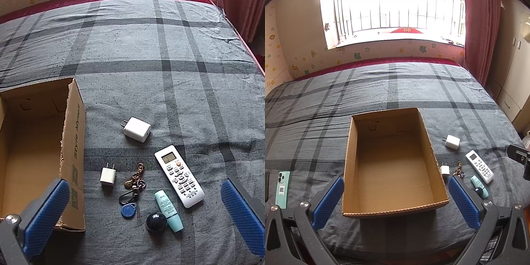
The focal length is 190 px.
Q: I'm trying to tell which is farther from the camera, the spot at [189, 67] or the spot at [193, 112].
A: I'd go with the spot at [189, 67].
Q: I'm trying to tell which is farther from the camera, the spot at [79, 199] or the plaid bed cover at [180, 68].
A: I'd go with the plaid bed cover at [180, 68].
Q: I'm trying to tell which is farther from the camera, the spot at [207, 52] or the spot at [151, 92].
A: I'd go with the spot at [207, 52].
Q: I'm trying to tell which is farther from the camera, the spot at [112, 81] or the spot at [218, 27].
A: I'd go with the spot at [218, 27].
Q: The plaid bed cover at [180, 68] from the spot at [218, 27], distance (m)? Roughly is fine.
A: I get 0.37 m.
